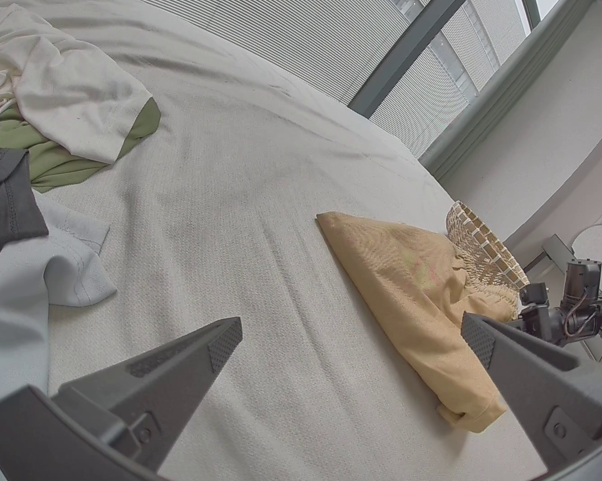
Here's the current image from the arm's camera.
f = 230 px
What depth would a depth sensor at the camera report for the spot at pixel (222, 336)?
Roughly 9.1 cm.
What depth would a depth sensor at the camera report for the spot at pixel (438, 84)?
Roughly 112.8 cm.
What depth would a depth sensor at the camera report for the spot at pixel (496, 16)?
Roughly 73.2 cm.
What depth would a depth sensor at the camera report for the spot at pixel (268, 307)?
Roughly 18.0 cm.
